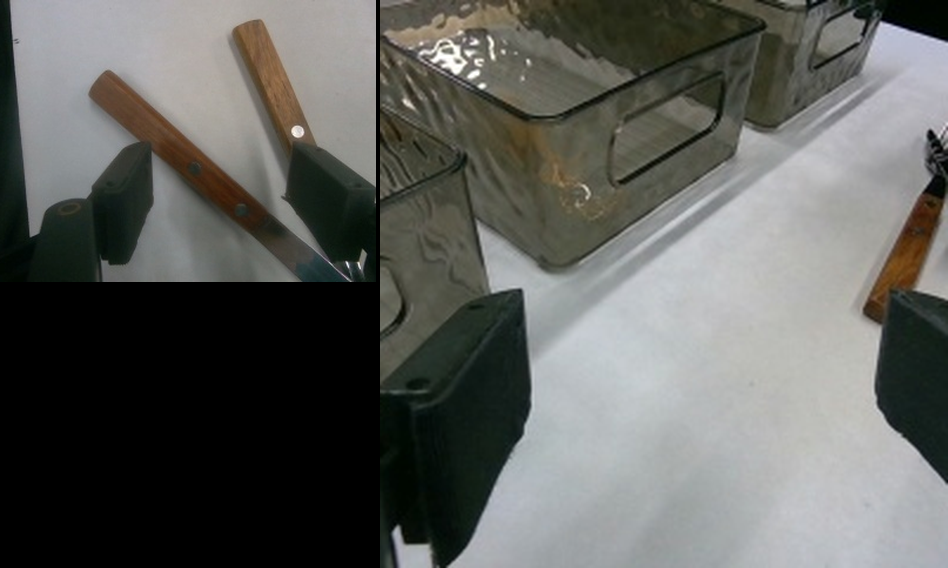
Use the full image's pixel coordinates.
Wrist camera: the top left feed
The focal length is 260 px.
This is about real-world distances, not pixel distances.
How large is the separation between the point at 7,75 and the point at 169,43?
0.276ft

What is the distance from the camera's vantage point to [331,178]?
7.2cm

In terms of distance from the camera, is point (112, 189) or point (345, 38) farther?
point (345, 38)

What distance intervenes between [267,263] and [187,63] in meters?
0.106

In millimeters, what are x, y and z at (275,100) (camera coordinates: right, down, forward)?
(42, -19, 120)

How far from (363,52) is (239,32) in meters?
0.072

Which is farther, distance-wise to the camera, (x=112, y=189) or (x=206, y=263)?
(x=206, y=263)

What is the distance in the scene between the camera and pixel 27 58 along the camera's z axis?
0.439 ft

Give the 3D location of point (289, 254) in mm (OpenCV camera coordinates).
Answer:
(45, 50, 110)

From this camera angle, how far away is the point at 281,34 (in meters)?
0.137

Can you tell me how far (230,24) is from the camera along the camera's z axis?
13.8 centimetres

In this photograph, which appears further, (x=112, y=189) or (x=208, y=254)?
(x=208, y=254)

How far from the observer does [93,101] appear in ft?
0.426

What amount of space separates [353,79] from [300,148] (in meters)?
0.074

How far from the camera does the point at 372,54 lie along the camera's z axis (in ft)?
0.444

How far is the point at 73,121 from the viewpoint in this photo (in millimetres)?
128

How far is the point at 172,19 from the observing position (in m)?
0.138
